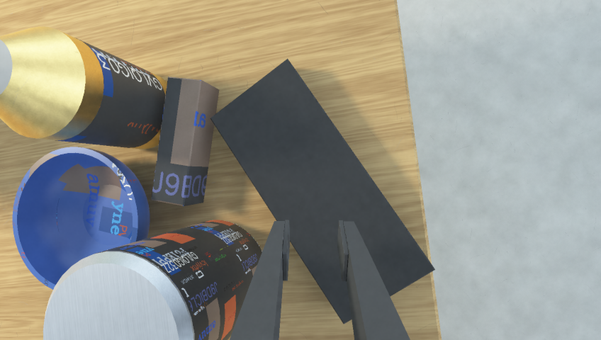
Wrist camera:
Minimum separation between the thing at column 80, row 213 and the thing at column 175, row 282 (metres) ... 0.011
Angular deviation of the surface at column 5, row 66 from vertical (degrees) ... 0
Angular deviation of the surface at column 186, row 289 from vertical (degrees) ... 0
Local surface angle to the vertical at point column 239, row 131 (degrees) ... 90
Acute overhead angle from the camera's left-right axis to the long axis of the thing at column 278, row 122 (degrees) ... 56
